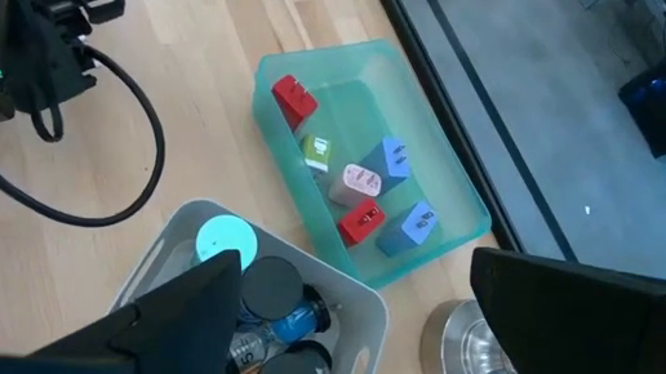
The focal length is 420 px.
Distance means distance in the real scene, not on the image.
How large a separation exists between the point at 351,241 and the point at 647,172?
2594 millimetres

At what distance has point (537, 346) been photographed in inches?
3.22

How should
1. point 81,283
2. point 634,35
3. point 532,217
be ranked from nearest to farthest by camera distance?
point 81,283 < point 532,217 < point 634,35

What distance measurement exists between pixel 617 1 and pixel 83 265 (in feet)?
12.20

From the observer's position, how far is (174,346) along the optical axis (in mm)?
69

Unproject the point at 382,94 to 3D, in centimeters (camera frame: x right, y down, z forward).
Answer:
(6.4, -11.9, 54.5)

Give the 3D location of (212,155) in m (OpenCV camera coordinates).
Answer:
(-0.125, -0.033, 0.431)

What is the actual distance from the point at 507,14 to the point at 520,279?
2678 mm

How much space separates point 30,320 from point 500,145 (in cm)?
193.6

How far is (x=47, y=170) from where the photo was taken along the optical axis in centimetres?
36.2

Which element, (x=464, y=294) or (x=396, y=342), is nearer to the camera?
(x=396, y=342)

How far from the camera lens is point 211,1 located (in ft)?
1.66

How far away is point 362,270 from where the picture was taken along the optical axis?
448 millimetres

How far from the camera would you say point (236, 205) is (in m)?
0.42

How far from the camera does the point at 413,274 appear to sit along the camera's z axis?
0.47 m

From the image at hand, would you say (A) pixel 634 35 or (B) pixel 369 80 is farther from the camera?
(A) pixel 634 35

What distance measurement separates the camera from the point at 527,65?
227.6 cm
